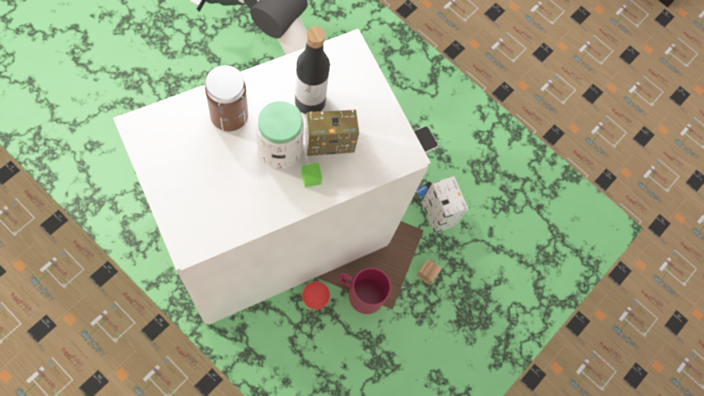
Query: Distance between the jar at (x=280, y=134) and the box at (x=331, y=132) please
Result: 0.10 m
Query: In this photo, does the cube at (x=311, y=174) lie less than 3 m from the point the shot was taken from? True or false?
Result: true
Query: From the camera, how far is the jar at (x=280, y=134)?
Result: 1.22 m
